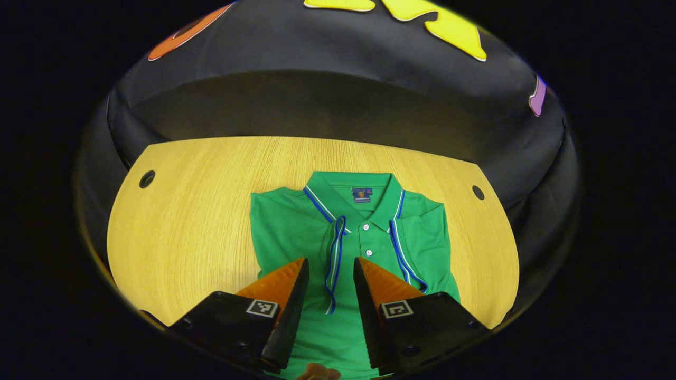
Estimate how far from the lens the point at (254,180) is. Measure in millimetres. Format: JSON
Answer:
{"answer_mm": 253}
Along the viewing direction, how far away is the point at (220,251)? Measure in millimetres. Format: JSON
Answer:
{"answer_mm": 172}
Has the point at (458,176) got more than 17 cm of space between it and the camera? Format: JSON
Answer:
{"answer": true}
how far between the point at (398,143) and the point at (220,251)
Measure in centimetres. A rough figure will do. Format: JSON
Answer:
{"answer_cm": 41}
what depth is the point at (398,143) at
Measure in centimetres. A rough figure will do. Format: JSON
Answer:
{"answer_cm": 35}
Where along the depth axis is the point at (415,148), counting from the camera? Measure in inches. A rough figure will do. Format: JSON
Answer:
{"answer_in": 14}
